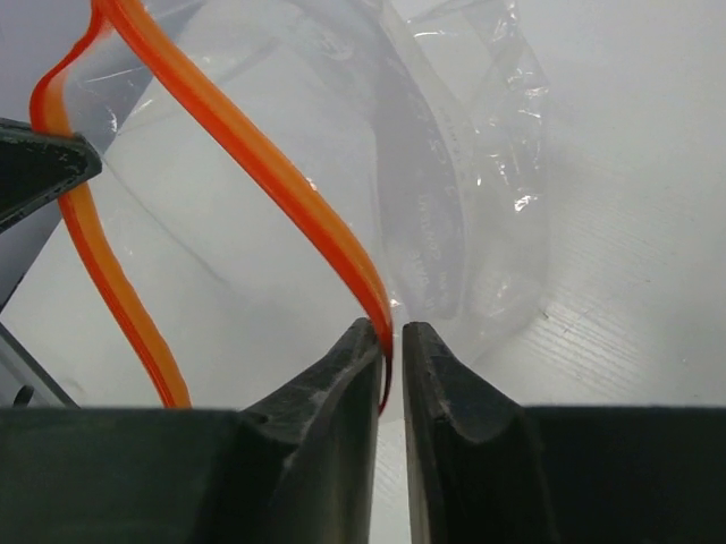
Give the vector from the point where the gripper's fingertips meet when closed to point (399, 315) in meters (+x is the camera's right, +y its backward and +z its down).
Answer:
(0.021, -0.234, 0.016)

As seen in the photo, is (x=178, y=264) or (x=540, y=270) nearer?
(x=540, y=270)

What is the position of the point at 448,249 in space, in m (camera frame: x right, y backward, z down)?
(0.069, -0.384, -0.018)

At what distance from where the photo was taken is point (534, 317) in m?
0.349

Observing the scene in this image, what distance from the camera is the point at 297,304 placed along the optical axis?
426 mm

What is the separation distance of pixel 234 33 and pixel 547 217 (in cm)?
39.4

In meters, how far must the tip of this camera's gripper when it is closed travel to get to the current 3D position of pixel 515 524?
0.111

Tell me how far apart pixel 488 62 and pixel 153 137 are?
365mm

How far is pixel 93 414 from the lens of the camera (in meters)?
0.035

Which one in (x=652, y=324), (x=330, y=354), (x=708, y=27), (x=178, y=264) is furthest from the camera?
(x=178, y=264)

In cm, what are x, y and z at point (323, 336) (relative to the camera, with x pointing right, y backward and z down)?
(-3.1, -40.9, 5.3)

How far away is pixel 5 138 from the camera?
0.614 ft

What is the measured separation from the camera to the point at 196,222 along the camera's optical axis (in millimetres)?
497

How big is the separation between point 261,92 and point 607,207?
1.159ft

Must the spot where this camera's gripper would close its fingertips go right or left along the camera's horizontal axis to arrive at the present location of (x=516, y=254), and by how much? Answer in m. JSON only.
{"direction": "right", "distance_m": 0.108}

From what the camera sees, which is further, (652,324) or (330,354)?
(652,324)

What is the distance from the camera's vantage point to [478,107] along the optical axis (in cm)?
40.4

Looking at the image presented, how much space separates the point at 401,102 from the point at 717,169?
25.1 cm

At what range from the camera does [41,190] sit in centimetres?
19.9

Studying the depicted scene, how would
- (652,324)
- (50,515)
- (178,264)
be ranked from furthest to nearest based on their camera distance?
(178,264), (652,324), (50,515)

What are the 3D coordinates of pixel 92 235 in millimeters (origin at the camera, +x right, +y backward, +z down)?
(-118, -222, -16)

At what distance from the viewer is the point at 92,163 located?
8.13 inches

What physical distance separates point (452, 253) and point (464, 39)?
19.7cm

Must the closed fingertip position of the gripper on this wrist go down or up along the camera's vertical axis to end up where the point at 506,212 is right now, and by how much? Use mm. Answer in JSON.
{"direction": "up", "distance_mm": 64}

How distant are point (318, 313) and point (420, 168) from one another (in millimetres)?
149

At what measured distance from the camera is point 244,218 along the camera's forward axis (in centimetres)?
47.5

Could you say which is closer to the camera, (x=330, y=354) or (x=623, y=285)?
(x=330, y=354)
